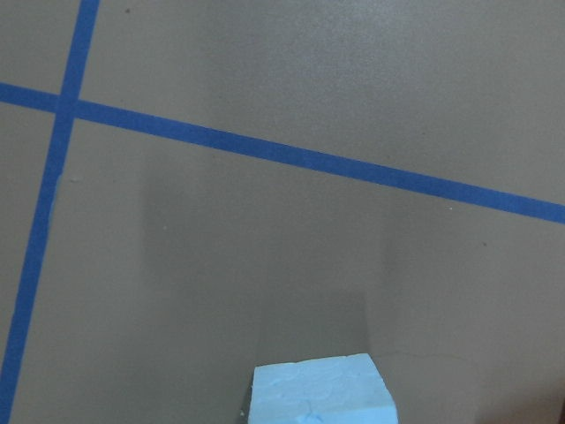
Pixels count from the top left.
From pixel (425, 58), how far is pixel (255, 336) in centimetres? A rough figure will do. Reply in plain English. Roughly 18 cm.
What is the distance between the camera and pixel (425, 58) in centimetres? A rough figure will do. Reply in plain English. Its depth is about 22 cm.
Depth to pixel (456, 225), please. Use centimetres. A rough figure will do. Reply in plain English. The depth is 23 cm.
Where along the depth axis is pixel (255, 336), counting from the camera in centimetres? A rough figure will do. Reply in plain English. Close to 22 cm.
